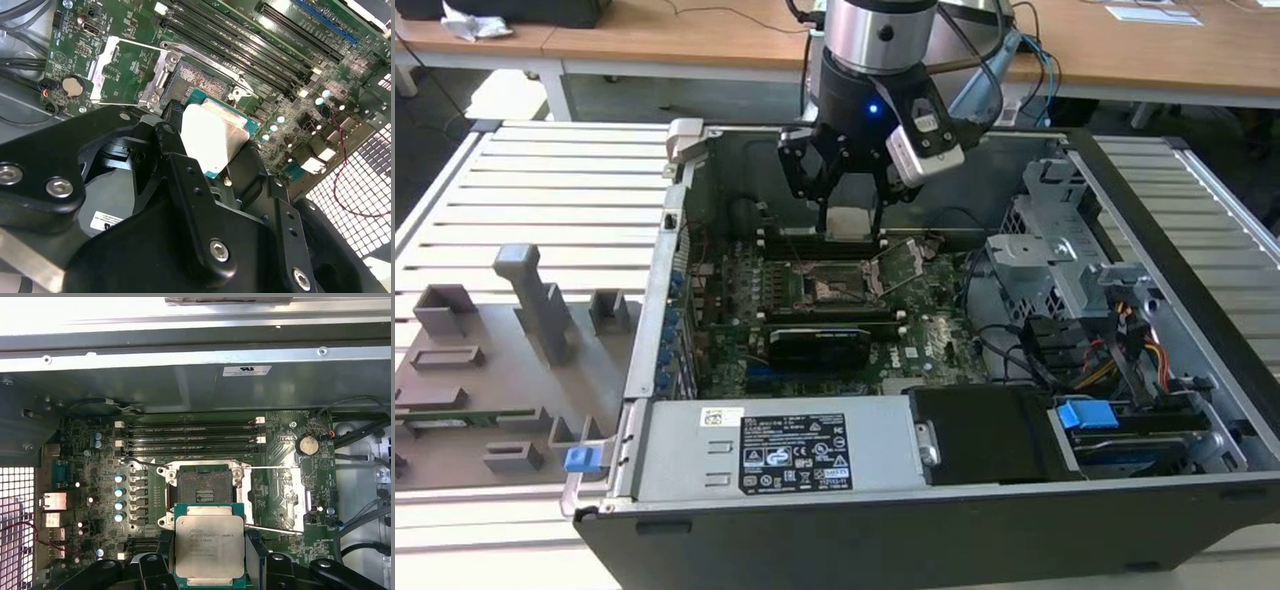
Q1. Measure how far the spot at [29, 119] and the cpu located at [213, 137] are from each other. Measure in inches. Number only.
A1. 8.0

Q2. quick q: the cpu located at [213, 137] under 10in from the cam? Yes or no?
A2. yes

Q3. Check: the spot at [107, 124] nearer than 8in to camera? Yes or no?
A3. yes

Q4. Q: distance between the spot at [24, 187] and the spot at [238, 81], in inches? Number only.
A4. 8.4

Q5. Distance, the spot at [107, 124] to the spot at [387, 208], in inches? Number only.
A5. 8.7

